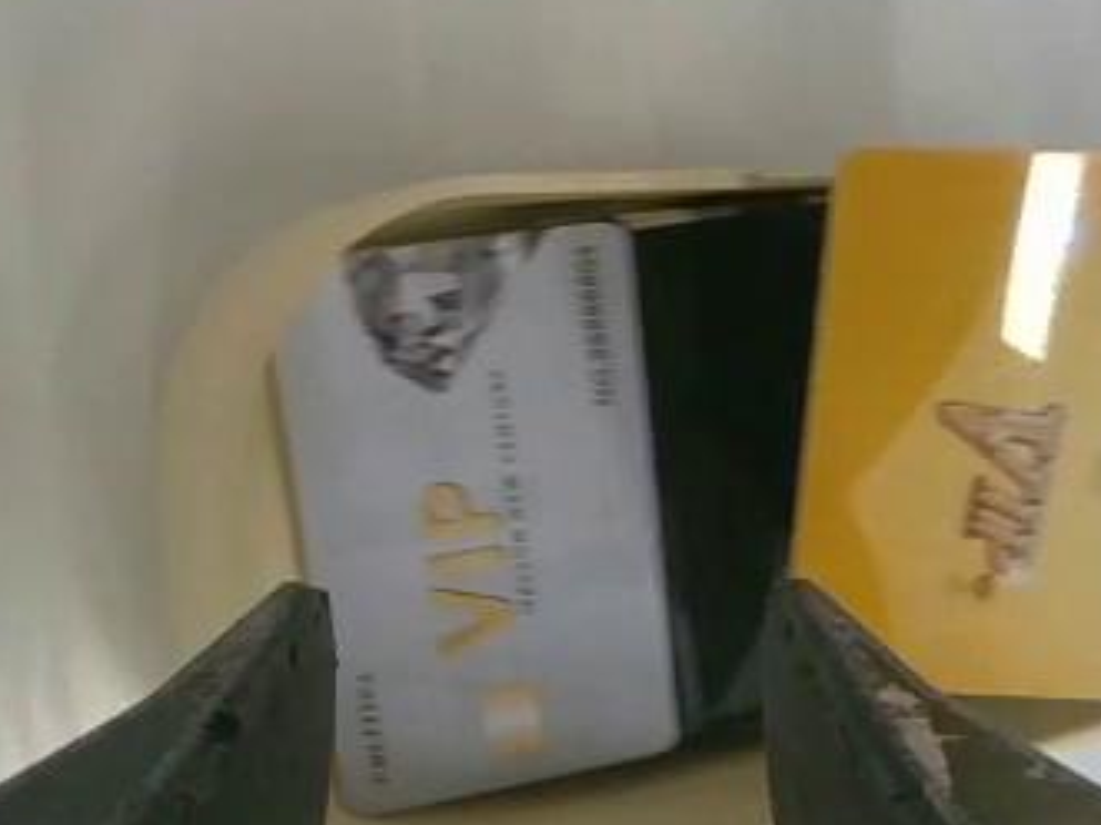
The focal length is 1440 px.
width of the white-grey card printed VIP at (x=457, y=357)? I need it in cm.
5.5 centimetres.
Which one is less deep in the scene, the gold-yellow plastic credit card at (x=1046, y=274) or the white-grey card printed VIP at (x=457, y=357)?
The gold-yellow plastic credit card.
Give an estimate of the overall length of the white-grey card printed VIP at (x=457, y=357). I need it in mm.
84 millimetres.
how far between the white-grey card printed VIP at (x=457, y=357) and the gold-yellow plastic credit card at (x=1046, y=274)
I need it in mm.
85 millimetres.
